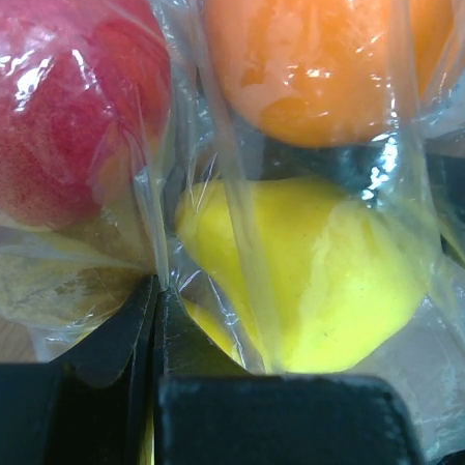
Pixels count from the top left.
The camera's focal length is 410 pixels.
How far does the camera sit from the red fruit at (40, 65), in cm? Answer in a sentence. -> The distance between the lens and the red fruit at (40, 65) is 11.2 cm.
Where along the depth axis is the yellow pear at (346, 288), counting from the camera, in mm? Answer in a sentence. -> Along the camera's viewing axis, the yellow pear at (346, 288) is 137 mm out.
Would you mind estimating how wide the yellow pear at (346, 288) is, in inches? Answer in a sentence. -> The real width of the yellow pear at (346, 288) is roughly 2.4 in.
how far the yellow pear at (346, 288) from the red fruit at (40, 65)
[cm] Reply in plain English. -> Straight-line distance, the yellow pear at (346, 288) to the red fruit at (40, 65): 11.9 cm.
